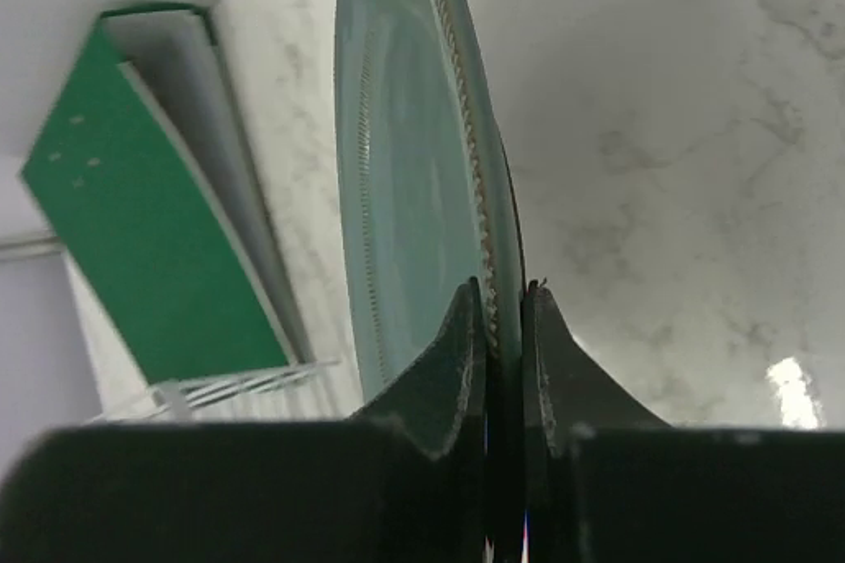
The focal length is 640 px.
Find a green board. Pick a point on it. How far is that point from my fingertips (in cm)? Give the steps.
Where the fingertips would meet: pixel (508, 301), depth ≈ 14.9 cm
Green board: pixel (114, 176), depth ≈ 49.8 cm
Forward = object depth - fingertip depth = 49.8 - 14.9 = 34.9 cm
Right of the fingertips ≈ -31.4 cm
Down from the fingertips ≈ -4.8 cm
Distance = √(forward² + right² + down²) = √(34.9² + (-31.4)² + (-4.8)²) = 47.2 cm
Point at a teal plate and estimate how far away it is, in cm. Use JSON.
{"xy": [424, 173], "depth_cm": 21.7}
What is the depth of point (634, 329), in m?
0.270
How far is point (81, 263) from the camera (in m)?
0.618
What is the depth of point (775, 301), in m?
0.230
